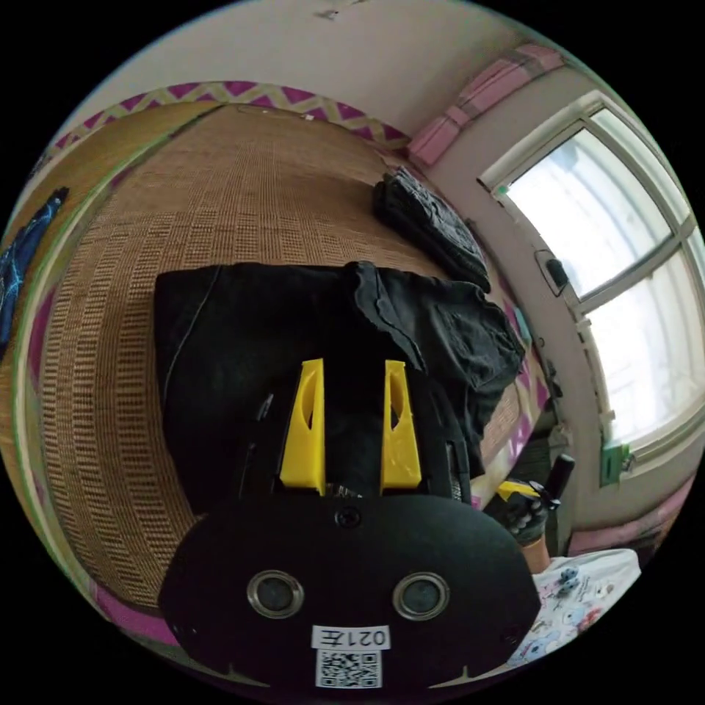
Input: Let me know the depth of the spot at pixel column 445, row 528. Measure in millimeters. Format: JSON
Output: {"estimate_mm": 42}
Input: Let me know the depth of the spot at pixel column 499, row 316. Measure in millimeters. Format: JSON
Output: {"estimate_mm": 534}
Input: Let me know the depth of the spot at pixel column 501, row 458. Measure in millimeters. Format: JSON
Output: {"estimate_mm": 387}
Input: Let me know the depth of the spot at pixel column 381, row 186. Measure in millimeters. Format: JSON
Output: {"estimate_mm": 486}
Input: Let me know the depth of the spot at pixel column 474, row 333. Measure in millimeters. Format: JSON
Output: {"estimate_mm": 435}
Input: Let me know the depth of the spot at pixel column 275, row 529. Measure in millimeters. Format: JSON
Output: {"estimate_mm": 42}
